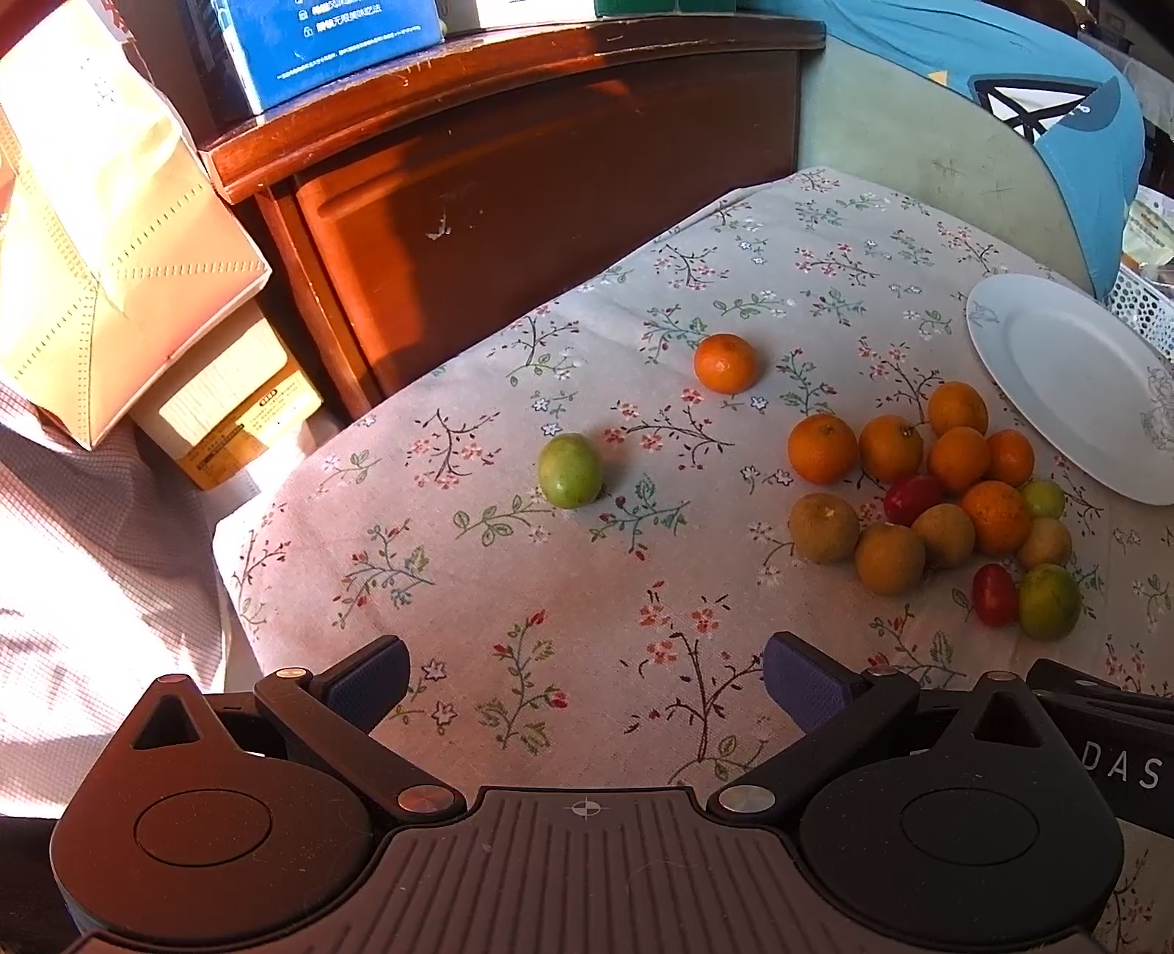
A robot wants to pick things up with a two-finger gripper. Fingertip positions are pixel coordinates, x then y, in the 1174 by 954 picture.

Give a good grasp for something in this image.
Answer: [[663, 390], [773, 357]]

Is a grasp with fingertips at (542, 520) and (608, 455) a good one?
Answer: Yes

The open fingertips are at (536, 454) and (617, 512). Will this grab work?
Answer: Yes

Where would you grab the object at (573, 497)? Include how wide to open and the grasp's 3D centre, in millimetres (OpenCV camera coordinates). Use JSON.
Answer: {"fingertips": [[516, 495], [627, 474]], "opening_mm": 48, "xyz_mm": [-7, -10, 234]}

